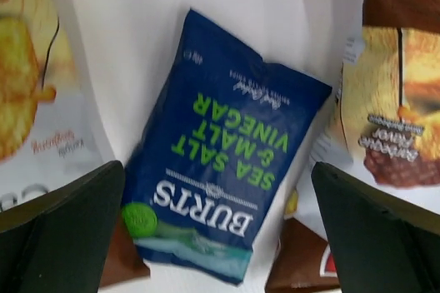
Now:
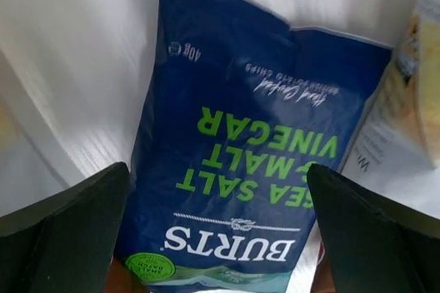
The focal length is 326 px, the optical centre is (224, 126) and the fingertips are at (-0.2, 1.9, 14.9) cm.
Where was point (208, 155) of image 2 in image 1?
[197, 127]
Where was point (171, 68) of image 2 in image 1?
[182, 66]
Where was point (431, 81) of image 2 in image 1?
[348, 99]
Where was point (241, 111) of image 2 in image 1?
[223, 100]
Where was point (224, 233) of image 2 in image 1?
[199, 194]
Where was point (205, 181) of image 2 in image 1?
[192, 147]
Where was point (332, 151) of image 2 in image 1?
[284, 146]
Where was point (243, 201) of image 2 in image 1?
[217, 171]
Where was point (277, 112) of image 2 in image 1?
[247, 106]
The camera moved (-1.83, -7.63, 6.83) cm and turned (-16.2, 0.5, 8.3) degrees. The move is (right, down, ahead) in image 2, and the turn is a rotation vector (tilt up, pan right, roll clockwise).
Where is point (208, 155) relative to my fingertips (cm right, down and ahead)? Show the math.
Same point in image 1: (197, 127)
Lens distortion: small
Without the rotation = (197, 127) rotated by (16.2, -0.5, -8.3) degrees = (187, 37)
Shift in y = 37 - 155 = -118 px
Pixels from centre = 37 - 126 = -89 px
Depth = (focal length · move down - pixels from centre · move ahead) / shift = (326 · (-7.63) - (-89) · 6.83) / (-118) = (-2487.38 - (-607.87)) / (-118) = -1879.51 / (-118) = 15.9 cm
Right of the camera = (x - centre x) · depth / focal length = (208 - 224) · 15.9 / 326 = -0.8 cm
Down from the camera = (y - centre y) · depth / focal length = (155 - 126) · 15.9 / 326 = 1.4 cm
From the fingertips = (right, down, depth) - fingertips = (-0.8, 1.4, 15.9) - (-0.2, 1.9, 14.9) = (-0.6, -0.5, 1.0) cm
Between the fingers? maybe
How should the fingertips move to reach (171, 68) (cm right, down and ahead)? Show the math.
Same point in image 1: (182, 66)
Lens distortion: small
Without the rotation = (182, 66) rotated by (16.2, -0.5, -8.3) degrees = (159, -29)
Shift in y = -29 - 68 = -97 px
Pixels from centre = -29 - 126 = -155 px
Depth = (focal length · move down - pixels from centre · move ahead) / shift = (326 · (-7.63) - (-155) · 6.83) / (-97) = (-2487.38 - (-1058.65)) / (-97) = -1428.73 / (-97) = 14.7 cm
Right of the camera = (x - centre x) · depth / focal length = (171 - 224) · 14.7 / 326 = -2.4 cm
Down from the camera = (y - centre y) · depth / focal length = (68 - 126) · 14.7 / 326 = -2.6 cm
From the fingertips = (right, down, depth) - fingertips = (-2.4, -2.6, 14.7) - (-0.2, 1.9, 14.9) = (-2.2, -4.5, -0.2) cm
Between the fingers? no
